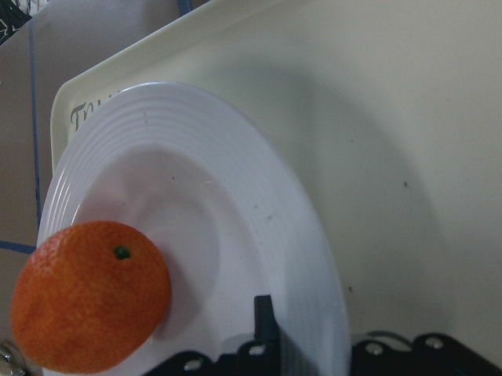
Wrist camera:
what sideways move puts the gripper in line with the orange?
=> left by 0.08 metres
